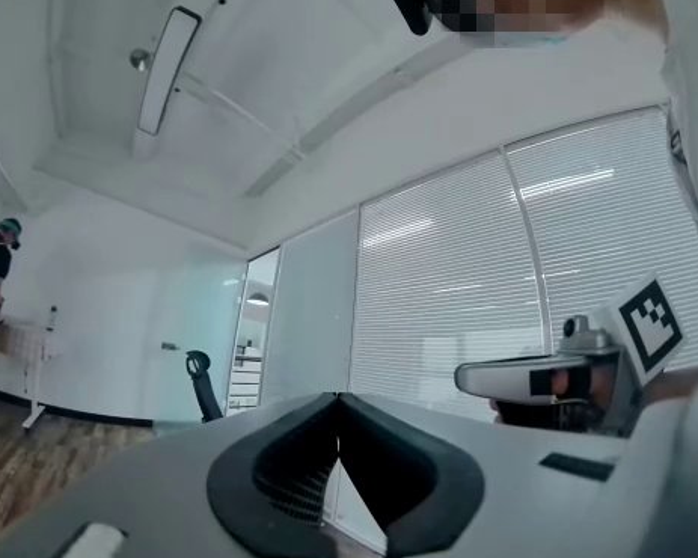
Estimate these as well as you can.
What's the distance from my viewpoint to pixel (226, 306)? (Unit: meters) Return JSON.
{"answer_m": 2.85}
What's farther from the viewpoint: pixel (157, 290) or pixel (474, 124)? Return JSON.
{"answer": "pixel (157, 290)"}
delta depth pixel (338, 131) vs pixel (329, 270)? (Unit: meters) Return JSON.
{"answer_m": 0.51}
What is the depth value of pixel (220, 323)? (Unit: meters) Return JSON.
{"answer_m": 2.75}
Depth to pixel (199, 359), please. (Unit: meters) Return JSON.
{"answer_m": 1.28}
